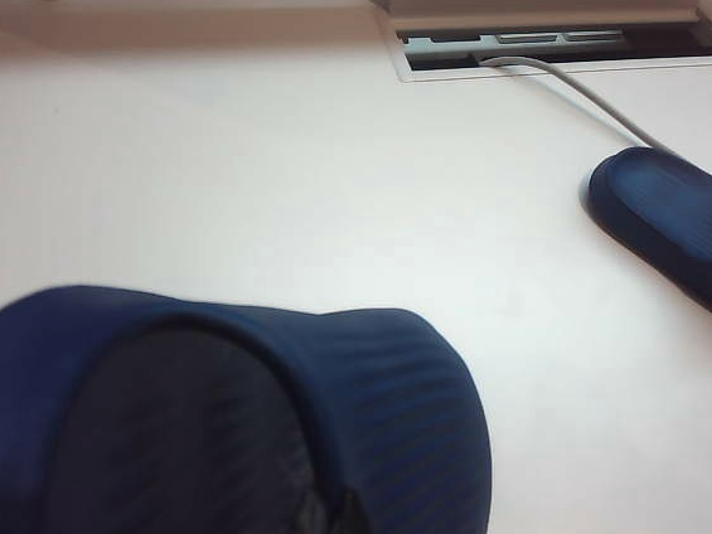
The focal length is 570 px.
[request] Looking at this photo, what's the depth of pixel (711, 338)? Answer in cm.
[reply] 39.1 cm
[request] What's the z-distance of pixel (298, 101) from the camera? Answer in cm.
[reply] 50.6 cm
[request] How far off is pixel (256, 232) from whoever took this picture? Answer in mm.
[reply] 416 mm
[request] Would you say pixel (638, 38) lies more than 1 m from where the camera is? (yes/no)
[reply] No
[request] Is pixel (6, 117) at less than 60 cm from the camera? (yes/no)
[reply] Yes
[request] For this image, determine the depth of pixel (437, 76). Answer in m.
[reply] 0.543 m
